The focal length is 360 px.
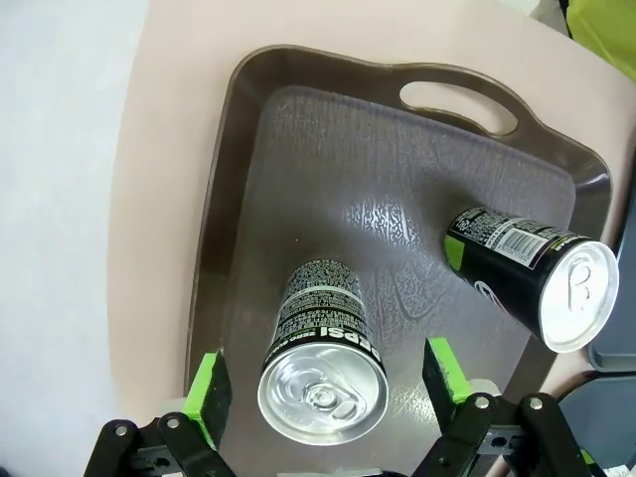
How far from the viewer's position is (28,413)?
0.975ft

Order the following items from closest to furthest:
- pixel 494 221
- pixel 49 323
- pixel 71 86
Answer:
pixel 494 221 → pixel 71 86 → pixel 49 323

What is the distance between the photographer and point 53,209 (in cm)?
23.5

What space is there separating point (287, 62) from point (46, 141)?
202mm

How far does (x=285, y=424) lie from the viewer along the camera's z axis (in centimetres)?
13.4

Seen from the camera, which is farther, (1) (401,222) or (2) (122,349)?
(2) (122,349)

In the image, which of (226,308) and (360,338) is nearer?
(360,338)

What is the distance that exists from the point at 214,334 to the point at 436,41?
26.2 cm

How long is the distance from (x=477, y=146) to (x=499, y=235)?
8.2cm

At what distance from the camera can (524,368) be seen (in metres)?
0.264

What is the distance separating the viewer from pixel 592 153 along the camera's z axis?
0.205m

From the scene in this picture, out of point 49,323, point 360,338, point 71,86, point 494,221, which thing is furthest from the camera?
point 49,323

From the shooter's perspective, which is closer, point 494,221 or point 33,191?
point 494,221

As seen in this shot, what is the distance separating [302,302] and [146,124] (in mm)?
166

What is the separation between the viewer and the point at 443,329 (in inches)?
10.12

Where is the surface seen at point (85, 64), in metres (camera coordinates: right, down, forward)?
(-0.175, -0.135, 0.208)

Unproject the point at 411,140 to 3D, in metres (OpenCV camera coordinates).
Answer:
(0.062, -0.067, 0.224)

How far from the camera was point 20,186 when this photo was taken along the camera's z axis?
0.230m

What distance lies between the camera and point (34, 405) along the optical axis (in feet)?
0.956

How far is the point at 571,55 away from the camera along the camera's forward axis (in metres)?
0.210

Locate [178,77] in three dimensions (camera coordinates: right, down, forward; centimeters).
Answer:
(-9.4, -11.3, 21.5)

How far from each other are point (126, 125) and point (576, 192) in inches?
13.59

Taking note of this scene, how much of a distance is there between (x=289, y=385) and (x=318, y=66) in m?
0.175
